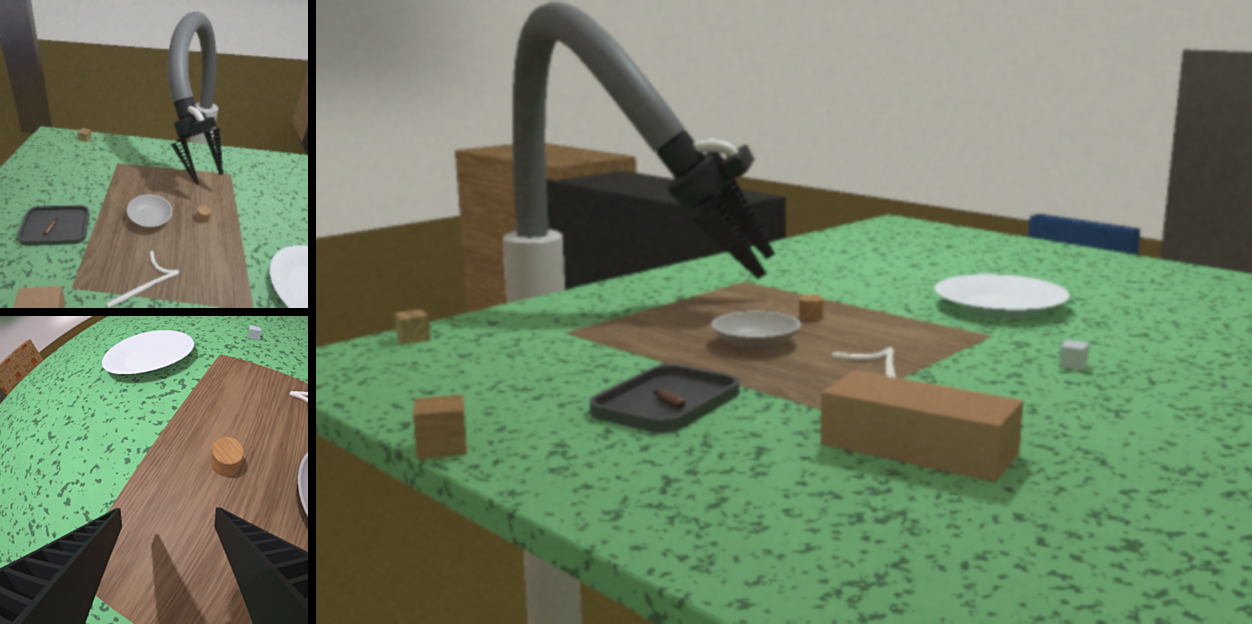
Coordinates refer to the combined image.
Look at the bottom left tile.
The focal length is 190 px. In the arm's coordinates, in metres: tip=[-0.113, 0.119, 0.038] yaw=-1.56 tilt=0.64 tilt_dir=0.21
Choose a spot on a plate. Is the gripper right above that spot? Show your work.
Plate: pixel (148, 352)
Going straight down, the gripper lands at: (176, 529)
Error right in the picture ~ -0.043 m
Error up in the picture ~ 0.308 m
Picture right, in the arm's axes = (cos(yaw), sin(yaw)) = (cos(-1.56), sin(-1.56)) = (0.011, -1.000)
Picture up, in the arm's axes = (-sin(yaw), cos(yaw)) = (1.000, 0.011)
Move = error right * picture right + error up * picture up = -0.043 * (0.011, -1.000) + 0.308 * (1.000, 0.011) = (0.308, 0.046) m
New position = tip + move = (-0.113, 0.119) + (0.308, 0.046) = (0.195, 0.165) m
Distance to move = sqrt(0.308**2 + 0.046**2) = 0.311 m
Lined up (within 0.02 m)? 0.311 >= 0.02, so no
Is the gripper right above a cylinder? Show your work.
Cylinder: pixel (226, 455)
Going straight down, the gripper lands at: (176, 529)
Error right in the picture ~ 0.049 m
Error up in the picture ~ 0.056 m
Picture right, in the arm's axes = (cos(yaw), sin(yaw)) = (cos(-1.56), sin(-1.56)) = (0.011, -1.000)
Picture up, in the arm's axes = (-sin(yaw), cos(yaw)) = (1.000, 0.011)
Move = error right * picture right + error up * picture up = 0.049 * (0.011, -1.000) + 0.056 * (1.000, 0.011) = (0.057, -0.048) m
New position = tip + move = (-0.113, 0.119) + (0.057, -0.048) = (-0.056, 0.071) m
Distance to move = sqrt(0.057**2 + (-0.048)**2) = 0.075 m
Lined up (within 0.02 m)? 0.075 >= 0.02, so no
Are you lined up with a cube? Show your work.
Cube: pixel (254, 333)
Going straight down, the gripper lands at: (176, 529)
Error right in the picture ~ 0.175 m
Error up in the picture ~ 0.348 m
Picture right, in the arm's axes = (cos(yaw), sin(yaw)) = (cos(-1.56), sin(-1.56)) = (0.011, -1.000)
Picture up, in the arm's axes = (-sin(yaw), cos(yaw)) = (1.000, 0.011)
Move = error right * picture right + error up * picture up = 0.175 * (0.011, -1.000) + 0.348 * (1.000, 0.011) = (0.350, -0.171) m
New position = tip + move = (-0.113, 0.119) + (0.350, -0.171) = (0.237, -0.052) m
Distance to move = sqrt(0.350**2 + (-0.171)**2) = 0.390 m
Lined up (within 0.02 m)? 0.390 >= 0.02, so no
